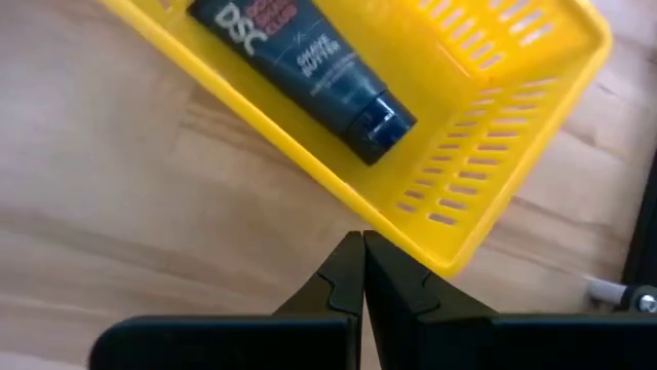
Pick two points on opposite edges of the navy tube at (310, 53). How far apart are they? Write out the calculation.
Physical size ≈ 3.4 cm
Edge pixels: (280, 90), (333, 27)
Size in the image = sqrt((333 - 280)^2 + (90 - 27)^2) = 82 px
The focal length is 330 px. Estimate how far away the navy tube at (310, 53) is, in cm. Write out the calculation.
Distance from the camera = focal length * physical size / size in the image = 330 * 3.4 / 82 = 13.7 cm
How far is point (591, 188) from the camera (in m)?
0.199
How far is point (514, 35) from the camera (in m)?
0.145
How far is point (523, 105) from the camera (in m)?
0.136
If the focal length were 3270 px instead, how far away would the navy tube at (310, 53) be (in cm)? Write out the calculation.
Distance from the camera = focal length * physical size / size in the image = 3270 * 3.4 / 82 = 135.6 cm
